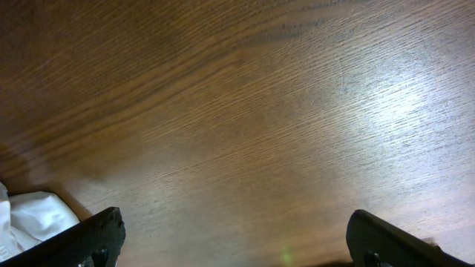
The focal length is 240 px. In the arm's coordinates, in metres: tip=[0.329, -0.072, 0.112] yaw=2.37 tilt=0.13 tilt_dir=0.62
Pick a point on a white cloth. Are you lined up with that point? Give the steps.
White cloth: at (37, 216)
Spot straight below the gripper: (239, 96)
Error right in the image ≈ -0.233 m
Error up in the image ≈ -0.148 m
Image right, in the arm's axes = (cos(yaw), sin(yaw)) = (cos(2.37), sin(2.37)) = (-0.717, 0.697)
Image up, in the arm's axes = (-sin(yaw), cos(yaw)) = (-0.697, -0.717)
Move = error right × image right + error up × image up = -0.233 × (-0.717, 0.697) + (-0.148) × (-0.697, -0.717) = (0.270, -0.056) m
Goal = tip + move = (0.329, -0.072) + (0.270, -0.056) = (0.599, -0.128) m
Length of the move = √(0.270² + (-0.056)²) = 0.276 m
Lined up (within 0.02 m)? 0.276 ≥ 0.02, so no
